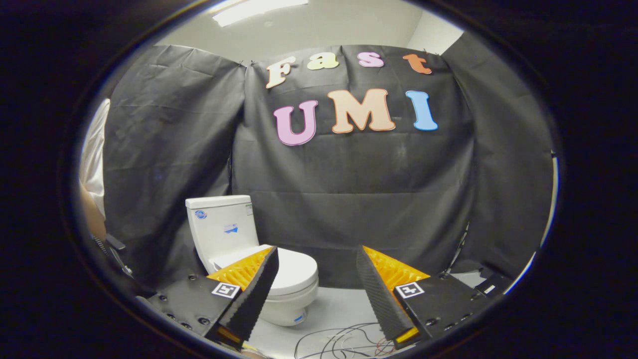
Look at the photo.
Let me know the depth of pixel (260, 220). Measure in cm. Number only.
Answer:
97.7
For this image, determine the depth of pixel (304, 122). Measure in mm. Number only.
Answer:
868
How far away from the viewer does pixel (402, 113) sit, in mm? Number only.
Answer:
698
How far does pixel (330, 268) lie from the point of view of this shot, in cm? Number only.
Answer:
86.1
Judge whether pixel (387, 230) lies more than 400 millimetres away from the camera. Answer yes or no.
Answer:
yes
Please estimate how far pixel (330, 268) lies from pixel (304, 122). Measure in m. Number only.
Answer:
0.995
